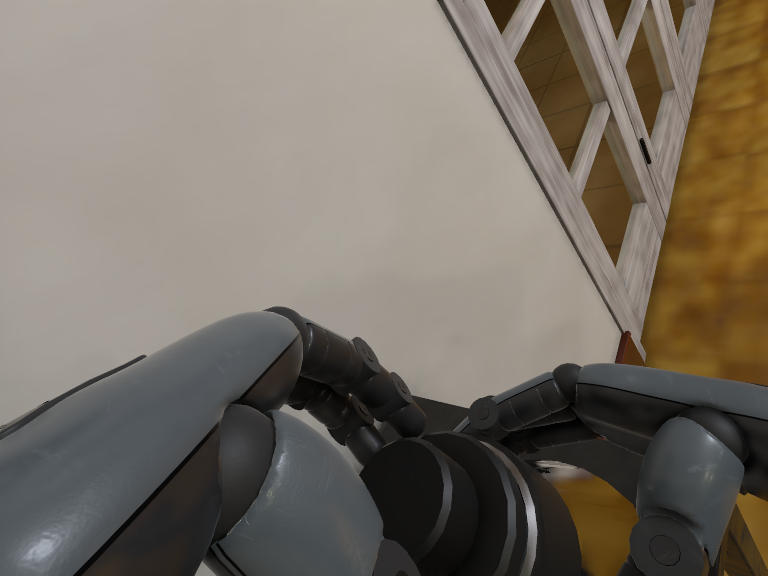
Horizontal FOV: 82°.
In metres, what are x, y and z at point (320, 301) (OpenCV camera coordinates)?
(-0.069, 0.015, 0.475)

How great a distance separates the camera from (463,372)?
648 millimetres

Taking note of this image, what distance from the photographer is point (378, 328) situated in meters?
0.533

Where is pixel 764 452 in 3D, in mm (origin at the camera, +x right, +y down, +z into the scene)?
(135, 59, 157)

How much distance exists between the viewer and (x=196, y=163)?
0.386m

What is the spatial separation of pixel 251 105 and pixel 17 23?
6.81 inches

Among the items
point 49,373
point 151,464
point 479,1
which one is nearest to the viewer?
point 151,464

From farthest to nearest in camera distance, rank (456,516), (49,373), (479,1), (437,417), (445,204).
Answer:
(479,1), (445,204), (437,417), (49,373), (456,516)

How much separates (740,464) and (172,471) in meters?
0.190

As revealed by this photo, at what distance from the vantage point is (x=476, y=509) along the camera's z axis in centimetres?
15.2

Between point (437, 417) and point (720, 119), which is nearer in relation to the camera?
point (437, 417)

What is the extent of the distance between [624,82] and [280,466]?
53.98 inches

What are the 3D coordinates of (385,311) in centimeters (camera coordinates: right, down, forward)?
(0.2, 2.9, 54.1)

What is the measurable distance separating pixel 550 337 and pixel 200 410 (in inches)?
33.00

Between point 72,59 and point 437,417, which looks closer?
point 72,59

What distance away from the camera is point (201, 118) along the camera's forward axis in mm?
389

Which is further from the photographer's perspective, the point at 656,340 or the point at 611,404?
the point at 656,340

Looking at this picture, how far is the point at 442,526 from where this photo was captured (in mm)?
137

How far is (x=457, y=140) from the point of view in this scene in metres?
0.642

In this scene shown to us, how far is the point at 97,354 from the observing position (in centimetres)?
33.5

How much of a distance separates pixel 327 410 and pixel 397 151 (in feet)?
1.428

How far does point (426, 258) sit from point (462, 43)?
331 mm

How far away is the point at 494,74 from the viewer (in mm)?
696
